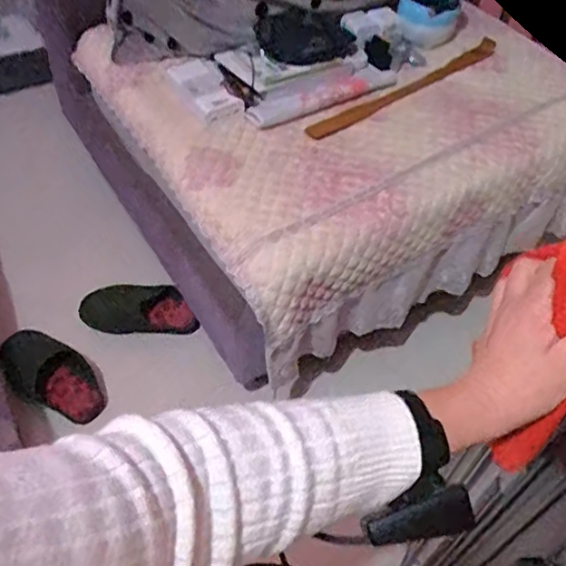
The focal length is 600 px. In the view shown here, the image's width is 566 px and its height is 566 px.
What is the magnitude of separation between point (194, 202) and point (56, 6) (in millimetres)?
1005

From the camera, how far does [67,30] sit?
1.800 meters

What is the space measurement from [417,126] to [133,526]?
948mm

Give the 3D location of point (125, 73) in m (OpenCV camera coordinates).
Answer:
(-0.301, -0.401, 1.137)

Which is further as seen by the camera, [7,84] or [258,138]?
[7,84]

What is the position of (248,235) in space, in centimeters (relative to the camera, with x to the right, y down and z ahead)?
(-5.0, -7.1, 88.2)

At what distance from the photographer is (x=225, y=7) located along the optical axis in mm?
1075

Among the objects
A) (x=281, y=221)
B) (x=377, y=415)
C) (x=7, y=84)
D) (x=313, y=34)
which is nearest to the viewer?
(x=377, y=415)

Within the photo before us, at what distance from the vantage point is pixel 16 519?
8.04 inches

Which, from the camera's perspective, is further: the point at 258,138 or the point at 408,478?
the point at 258,138

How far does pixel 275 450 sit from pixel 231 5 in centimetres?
96.2

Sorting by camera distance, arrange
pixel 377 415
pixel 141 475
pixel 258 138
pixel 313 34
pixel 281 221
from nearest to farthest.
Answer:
pixel 141 475
pixel 377 415
pixel 281 221
pixel 258 138
pixel 313 34

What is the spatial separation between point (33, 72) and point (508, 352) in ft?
6.244

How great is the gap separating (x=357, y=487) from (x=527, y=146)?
87.4cm

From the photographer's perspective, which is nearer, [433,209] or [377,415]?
[377,415]

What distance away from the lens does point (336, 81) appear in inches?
43.48

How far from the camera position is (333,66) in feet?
3.648

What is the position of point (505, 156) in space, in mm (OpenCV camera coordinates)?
(382, -217, 1022)

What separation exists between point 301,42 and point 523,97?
17.01 inches

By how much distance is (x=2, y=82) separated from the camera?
1844 mm

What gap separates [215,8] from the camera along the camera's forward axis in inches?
42.53

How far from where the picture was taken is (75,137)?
1.388 m

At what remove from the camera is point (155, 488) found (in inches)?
10.51
